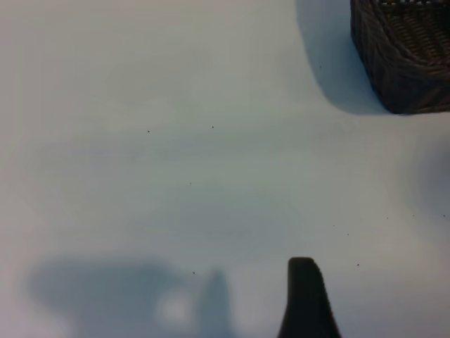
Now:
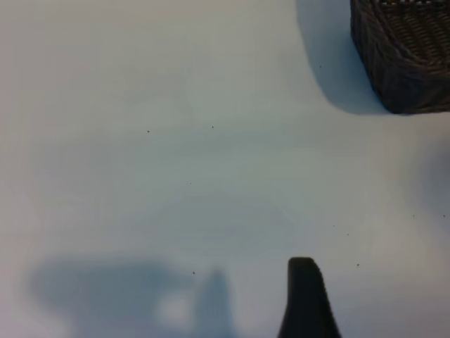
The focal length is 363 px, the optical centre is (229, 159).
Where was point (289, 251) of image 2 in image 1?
[288, 251]
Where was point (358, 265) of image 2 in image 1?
[358, 265]
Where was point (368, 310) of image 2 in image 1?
[367, 311]
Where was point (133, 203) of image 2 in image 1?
[133, 204]
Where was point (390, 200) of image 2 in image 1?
[390, 200]
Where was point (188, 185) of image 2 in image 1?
[187, 185]
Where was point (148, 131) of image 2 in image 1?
[148, 131]
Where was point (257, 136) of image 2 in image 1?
[257, 137]
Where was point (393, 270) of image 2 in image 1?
[393, 270]
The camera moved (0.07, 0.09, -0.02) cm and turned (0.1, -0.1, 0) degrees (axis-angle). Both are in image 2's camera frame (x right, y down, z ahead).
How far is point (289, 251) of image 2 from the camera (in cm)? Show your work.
In image 1: (288, 251)
Lens distortion: small
Corrected for the turn = (288, 251) rotated by (-0.1, 0.1, 0) degrees = (289, 252)
Shift in y = 252 - 251 = 1 px, too small to triangulate
Depth: about 28.3 cm
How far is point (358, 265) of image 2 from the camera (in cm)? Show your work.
In image 1: (358, 265)
Lens distortion: small
Corrected for the turn = (358, 265) rotated by (-0.1, 0.1, 0) degrees = (359, 266)
Shift in x = 359 - 358 = 1 px, too small to triangulate
Depth: about 27.8 cm
